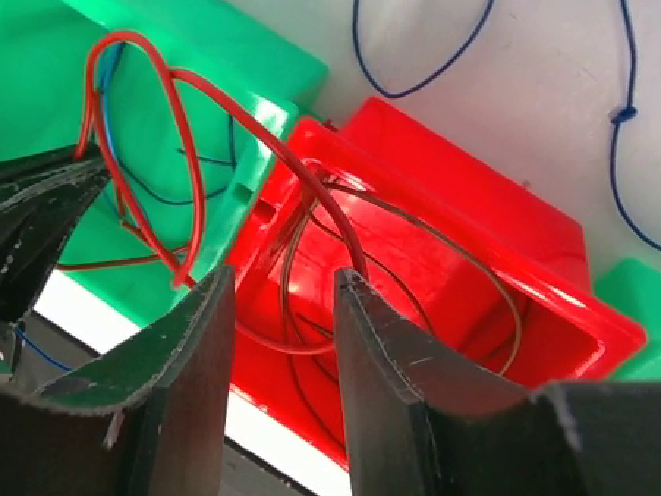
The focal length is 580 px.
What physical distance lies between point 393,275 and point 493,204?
0.07 meters

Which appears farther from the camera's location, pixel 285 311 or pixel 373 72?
pixel 285 311

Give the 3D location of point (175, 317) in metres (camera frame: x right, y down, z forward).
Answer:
(-0.028, 0.012, 0.104)

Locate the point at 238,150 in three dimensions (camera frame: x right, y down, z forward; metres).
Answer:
(-0.044, -0.047, 0.268)

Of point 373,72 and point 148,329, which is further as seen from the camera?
point 373,72

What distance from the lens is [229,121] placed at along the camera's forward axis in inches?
10.31

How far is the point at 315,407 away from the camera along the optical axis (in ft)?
0.98

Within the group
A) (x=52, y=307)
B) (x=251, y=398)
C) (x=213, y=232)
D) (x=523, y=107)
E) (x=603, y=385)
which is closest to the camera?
(x=603, y=385)

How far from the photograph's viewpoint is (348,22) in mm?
229

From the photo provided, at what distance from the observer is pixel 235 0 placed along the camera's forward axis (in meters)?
0.24

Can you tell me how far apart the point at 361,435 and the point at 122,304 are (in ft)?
0.75

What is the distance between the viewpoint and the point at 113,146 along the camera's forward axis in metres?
0.29

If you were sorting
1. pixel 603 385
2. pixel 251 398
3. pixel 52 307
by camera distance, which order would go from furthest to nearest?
pixel 52 307 > pixel 251 398 > pixel 603 385

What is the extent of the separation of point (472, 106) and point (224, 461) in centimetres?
28.4

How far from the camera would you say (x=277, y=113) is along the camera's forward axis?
0.17 meters

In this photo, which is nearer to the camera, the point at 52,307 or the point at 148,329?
the point at 148,329

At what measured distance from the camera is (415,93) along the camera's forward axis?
0.23 metres

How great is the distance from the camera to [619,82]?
211mm

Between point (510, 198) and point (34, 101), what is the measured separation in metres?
0.21

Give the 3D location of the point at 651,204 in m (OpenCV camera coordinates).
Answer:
(0.124, -0.017, 0.229)

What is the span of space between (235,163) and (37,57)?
0.10 meters

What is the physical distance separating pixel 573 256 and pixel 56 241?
0.21m

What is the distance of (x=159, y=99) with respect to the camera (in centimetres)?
27.0
